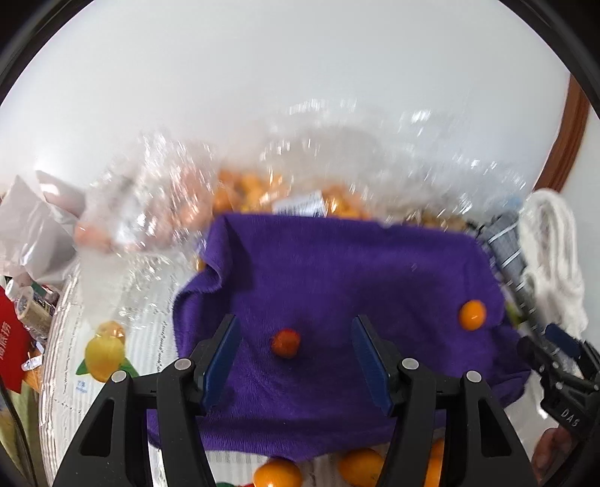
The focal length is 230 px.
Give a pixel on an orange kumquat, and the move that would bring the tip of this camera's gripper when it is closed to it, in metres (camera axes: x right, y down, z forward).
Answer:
[473,316], offset (0.185, 0.024, 0.053)

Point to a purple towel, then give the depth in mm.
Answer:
(337, 270), 233 mm

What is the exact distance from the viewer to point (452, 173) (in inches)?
9.13

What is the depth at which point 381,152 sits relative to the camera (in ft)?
0.83

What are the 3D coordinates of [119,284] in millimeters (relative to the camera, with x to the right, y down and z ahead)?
(-197, 28, 199)

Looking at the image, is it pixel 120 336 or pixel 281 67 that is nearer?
pixel 120 336

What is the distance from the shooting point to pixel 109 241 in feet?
0.66

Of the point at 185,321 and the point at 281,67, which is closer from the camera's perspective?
the point at 185,321

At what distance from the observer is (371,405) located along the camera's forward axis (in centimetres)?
15.1

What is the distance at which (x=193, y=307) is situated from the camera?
0.525 ft

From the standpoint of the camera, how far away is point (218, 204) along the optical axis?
0.22 meters

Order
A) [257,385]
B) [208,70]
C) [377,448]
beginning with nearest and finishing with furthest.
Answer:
[377,448] < [257,385] < [208,70]

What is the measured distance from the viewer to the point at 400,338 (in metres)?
0.19

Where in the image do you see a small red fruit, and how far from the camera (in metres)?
(285, 342), 0.165 metres

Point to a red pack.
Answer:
(15, 337)

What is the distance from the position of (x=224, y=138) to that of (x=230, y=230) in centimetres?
13.1

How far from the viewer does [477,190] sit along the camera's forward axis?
0.22 m

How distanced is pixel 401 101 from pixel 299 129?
13.5cm

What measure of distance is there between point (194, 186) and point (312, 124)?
0.15m

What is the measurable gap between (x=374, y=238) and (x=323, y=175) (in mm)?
90

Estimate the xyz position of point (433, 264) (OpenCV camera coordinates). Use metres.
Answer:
(0.169, 0.005, 0.249)
